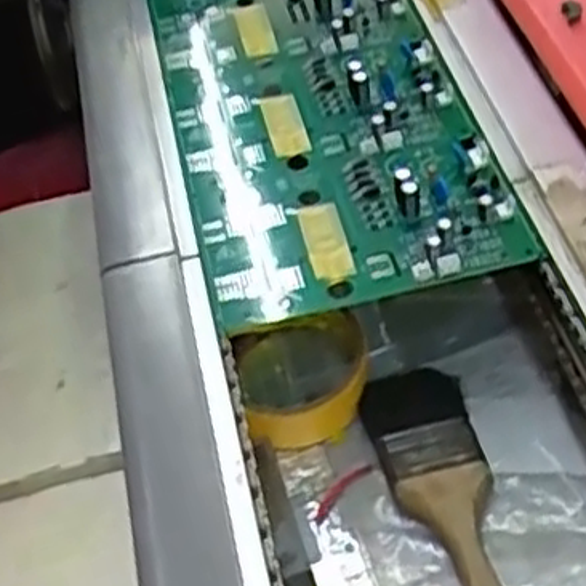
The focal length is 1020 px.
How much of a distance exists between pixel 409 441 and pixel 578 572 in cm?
10.1

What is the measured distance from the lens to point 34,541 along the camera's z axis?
66.9 centimetres

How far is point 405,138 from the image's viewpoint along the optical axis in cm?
55.0

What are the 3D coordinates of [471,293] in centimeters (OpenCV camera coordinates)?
(10.2, 0.0, 57.7)

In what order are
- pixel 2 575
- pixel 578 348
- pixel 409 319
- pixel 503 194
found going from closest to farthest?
pixel 578 348 < pixel 503 194 < pixel 409 319 < pixel 2 575

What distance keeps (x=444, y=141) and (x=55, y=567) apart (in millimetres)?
362

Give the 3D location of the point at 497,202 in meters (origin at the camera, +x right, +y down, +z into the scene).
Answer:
(0.102, -0.045, 0.507)

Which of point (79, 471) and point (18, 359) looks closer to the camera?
point (79, 471)

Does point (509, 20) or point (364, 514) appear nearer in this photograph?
point (364, 514)

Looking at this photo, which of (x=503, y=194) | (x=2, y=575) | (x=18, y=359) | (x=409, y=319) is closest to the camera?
(x=503, y=194)

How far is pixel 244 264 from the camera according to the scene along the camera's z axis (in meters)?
0.51

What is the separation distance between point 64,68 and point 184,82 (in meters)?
0.16

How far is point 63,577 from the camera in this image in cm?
65.5

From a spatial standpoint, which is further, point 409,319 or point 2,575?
point 2,575

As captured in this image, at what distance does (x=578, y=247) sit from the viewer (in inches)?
18.71

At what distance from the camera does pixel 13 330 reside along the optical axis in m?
0.79

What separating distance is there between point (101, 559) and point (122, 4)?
1.170 feet

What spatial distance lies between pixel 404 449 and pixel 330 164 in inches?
6.16

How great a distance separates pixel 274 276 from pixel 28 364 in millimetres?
338

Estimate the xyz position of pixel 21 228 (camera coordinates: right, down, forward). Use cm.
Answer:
(-23.5, -5.6, 89.8)

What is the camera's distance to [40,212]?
0.88 meters

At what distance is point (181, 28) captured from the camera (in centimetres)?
64.7

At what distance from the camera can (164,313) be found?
474mm
